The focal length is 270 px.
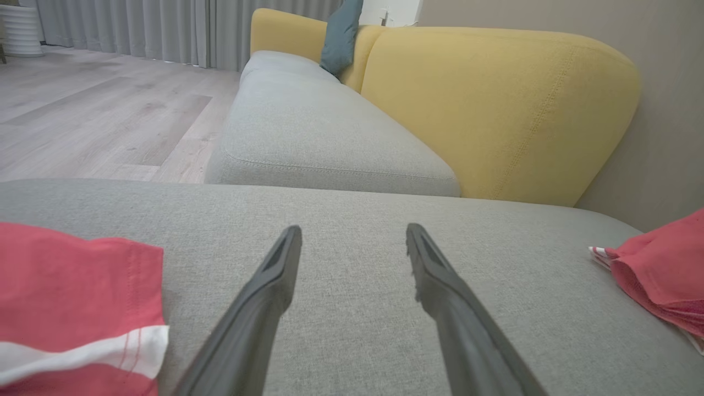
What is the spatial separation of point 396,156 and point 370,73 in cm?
93.7

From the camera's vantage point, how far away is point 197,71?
104.46 inches

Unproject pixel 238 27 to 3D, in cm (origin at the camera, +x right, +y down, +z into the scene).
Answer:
(-123.1, -198.9, 286.6)

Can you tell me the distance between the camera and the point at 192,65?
2890 millimetres

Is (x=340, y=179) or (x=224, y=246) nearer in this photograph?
(x=224, y=246)

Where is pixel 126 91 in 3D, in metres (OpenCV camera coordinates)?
(-1.467, -0.772, 1.686)

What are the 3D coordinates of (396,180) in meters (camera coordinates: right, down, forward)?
(0.094, -0.064, 0.575)

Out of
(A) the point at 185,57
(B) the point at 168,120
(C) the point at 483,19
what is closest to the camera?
(C) the point at 483,19

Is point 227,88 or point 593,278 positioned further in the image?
point 227,88

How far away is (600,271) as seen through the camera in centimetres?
31.1

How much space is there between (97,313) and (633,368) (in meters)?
0.371

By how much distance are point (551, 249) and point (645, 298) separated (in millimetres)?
101

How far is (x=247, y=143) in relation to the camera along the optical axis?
1.680 feet

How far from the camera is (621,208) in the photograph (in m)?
0.628

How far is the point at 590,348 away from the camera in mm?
208

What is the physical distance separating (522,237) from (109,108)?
1.938 metres

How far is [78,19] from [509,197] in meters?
3.993

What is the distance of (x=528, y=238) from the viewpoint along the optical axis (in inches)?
13.69

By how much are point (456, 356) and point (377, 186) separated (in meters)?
0.507

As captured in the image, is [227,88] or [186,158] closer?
[186,158]

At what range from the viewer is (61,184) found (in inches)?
10.82

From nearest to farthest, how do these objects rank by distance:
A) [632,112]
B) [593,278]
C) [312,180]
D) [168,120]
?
[593,278], [312,180], [632,112], [168,120]

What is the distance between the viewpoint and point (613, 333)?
228mm
